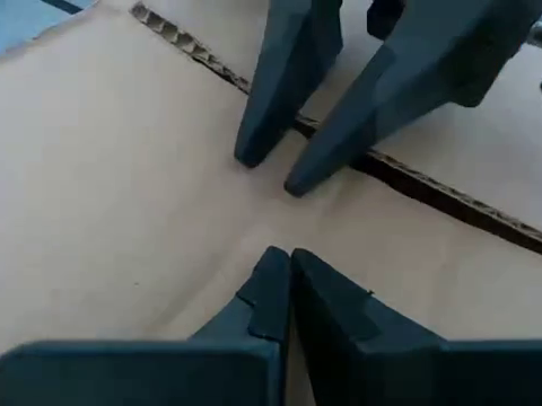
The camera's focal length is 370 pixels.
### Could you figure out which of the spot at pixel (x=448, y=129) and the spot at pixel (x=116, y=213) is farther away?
Of the spot at pixel (x=448, y=129) and the spot at pixel (x=116, y=213), the camera is farther from the spot at pixel (x=448, y=129).

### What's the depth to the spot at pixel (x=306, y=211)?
The camera sees the spot at pixel (x=306, y=211) at a depth of 12.6 centimetres.

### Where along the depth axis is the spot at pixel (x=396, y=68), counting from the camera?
The photo places the spot at pixel (x=396, y=68) at a depth of 9.8 centimetres.

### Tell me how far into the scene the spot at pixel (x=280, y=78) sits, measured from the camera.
The z-distance from the camera to the spot at pixel (x=280, y=78) is 11.3 centimetres.

